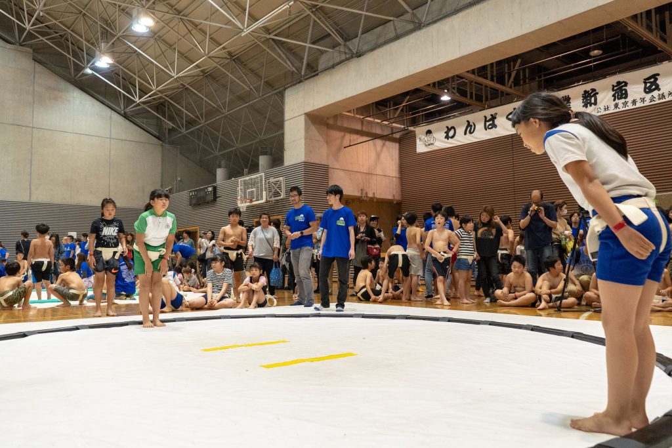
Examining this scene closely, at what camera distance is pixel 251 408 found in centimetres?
197

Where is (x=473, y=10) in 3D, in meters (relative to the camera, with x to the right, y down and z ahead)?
(2.86, -4.44, 9.84)

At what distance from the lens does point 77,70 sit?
1862 centimetres

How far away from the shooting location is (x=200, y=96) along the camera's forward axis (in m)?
17.0

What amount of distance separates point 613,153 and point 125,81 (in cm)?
2017

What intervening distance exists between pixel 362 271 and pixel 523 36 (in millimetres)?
5453

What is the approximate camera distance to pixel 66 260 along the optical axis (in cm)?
847

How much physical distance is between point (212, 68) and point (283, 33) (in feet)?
11.7

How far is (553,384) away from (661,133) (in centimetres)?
1115

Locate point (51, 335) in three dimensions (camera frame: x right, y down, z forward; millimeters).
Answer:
(-2529, 992, 4207)

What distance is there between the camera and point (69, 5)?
50.5 feet

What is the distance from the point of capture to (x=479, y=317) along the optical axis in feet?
17.4

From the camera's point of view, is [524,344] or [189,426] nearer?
[189,426]

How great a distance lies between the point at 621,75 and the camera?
9117mm

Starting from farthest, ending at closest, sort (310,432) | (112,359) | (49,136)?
(49,136) > (112,359) > (310,432)

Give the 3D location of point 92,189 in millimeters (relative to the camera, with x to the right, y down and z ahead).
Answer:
(-9593, -1346, 18672)

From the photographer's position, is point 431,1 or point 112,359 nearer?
point 112,359

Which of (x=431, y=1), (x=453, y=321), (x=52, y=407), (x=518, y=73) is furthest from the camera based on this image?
(x=518, y=73)

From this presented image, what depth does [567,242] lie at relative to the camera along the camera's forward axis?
7453 millimetres

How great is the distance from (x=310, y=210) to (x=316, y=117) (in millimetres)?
7968

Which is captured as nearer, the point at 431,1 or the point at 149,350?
the point at 149,350

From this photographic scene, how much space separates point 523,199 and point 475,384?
1196 centimetres

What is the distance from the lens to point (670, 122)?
10.8m
